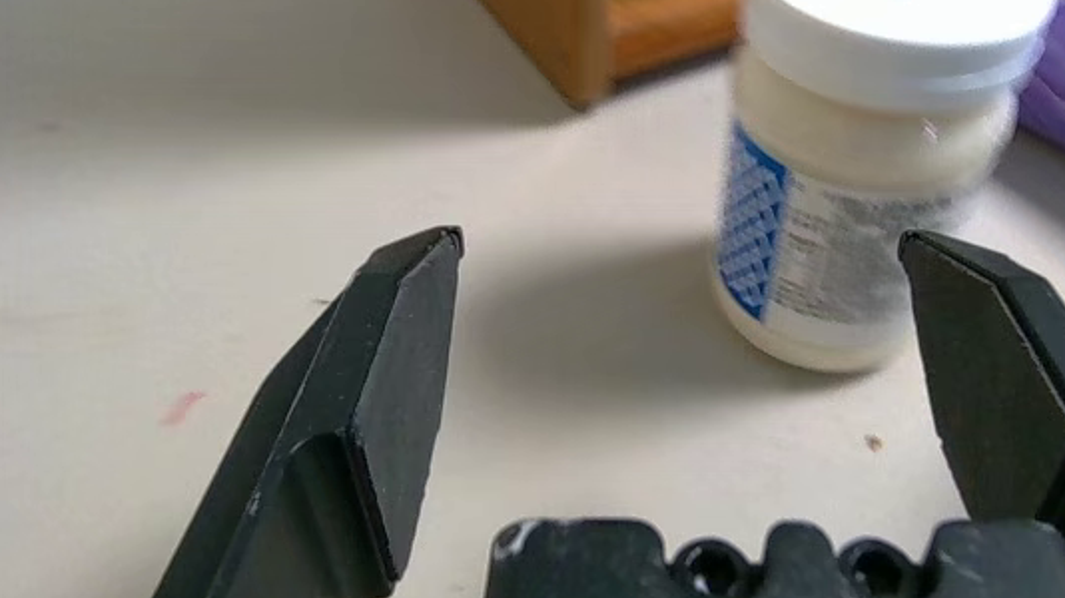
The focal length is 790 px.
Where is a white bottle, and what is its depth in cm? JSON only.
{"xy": [896, 18], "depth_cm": 13.0}
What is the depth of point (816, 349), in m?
0.166
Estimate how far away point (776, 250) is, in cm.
15.7
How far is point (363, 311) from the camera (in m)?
0.081
